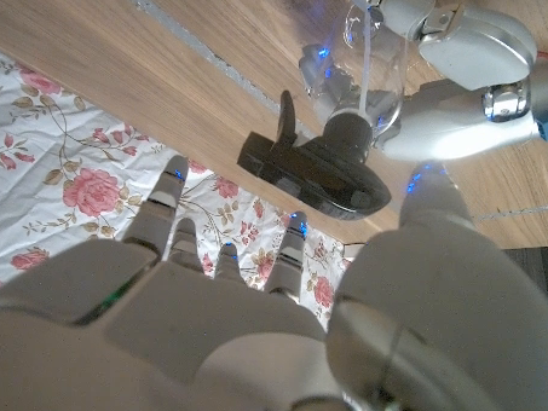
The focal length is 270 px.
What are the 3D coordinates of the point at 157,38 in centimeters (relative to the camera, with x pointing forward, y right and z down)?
(34.8, -14.7, -19.5)

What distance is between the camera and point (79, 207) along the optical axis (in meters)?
0.45

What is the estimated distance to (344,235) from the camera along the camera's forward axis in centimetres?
83.7

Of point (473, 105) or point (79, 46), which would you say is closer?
point (473, 105)

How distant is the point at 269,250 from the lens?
26.24 inches

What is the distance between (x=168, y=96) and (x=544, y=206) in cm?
69.7

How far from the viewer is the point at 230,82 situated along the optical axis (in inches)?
15.31

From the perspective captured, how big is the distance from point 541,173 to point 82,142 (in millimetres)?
761

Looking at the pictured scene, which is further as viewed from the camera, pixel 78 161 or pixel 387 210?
pixel 387 210

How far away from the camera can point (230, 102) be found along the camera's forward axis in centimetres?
42.3

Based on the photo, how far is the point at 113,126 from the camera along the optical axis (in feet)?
1.67

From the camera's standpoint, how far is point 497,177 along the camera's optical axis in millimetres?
464

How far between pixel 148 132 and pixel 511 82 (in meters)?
0.54

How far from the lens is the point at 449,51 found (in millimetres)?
190

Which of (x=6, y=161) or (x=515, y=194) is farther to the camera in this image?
(x=515, y=194)

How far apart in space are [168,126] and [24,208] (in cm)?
25.0

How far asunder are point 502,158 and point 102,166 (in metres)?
0.66

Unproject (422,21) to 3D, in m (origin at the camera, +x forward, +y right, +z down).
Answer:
(0.193, 0.102, -0.117)

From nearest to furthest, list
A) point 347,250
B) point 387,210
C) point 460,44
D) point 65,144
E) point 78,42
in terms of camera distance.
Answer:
point 460,44
point 78,42
point 65,144
point 387,210
point 347,250

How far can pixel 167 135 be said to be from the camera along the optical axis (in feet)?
1.75

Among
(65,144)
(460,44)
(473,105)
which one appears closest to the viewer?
(460,44)

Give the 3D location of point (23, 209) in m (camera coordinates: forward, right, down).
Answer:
(0.403, -0.378, 0.006)

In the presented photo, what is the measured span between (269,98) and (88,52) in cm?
26.0
